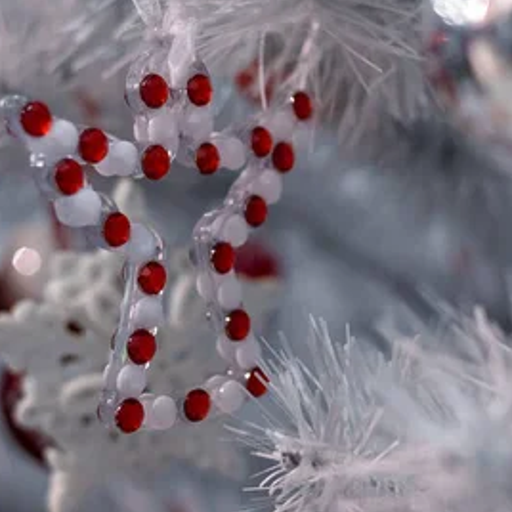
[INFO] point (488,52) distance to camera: 298 mm
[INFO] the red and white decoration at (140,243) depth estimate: 356 mm
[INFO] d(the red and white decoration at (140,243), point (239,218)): 25 mm
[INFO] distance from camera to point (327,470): 326 mm
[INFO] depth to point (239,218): 369 mm
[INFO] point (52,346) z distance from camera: 427 mm
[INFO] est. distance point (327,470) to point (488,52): 90 mm
